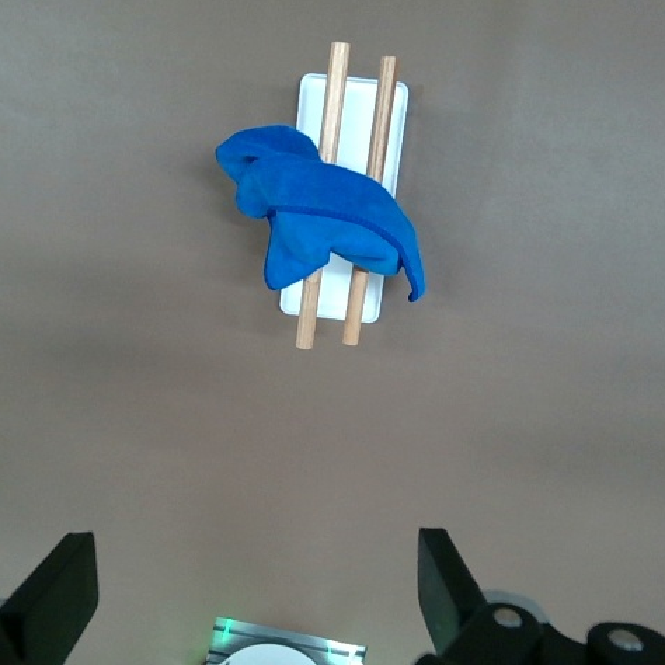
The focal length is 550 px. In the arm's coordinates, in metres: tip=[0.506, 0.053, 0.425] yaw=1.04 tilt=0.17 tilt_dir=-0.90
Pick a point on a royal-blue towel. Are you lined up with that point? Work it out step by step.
Royal-blue towel: at (323, 208)
Where the gripper would land: (304, 320)
Offset right in the image ≈ 0.017 m
Offset up in the image ≈ 0.091 m
Image right, in the arm's axes = (cos(yaw), sin(yaw)) = (cos(1.04), sin(1.04)) = (0.506, 0.862)
Image up, in the arm's axes = (-sin(yaw), cos(yaw)) = (-0.862, 0.506)
Move = offset right · image right + offset up · image up = 0.017 · (0.506, 0.862) + 0.091 · (-0.862, 0.506) = (-0.070, 0.061) m
Target = tip + move = (0.506, 0.053) + (-0.070, 0.061) = (0.436, 0.114) m
Length of the move = √((-0.070)² + 0.061²) = 0.093 m
Lined up (within 0.02 m)? 0.093 ≥ 0.02, so no
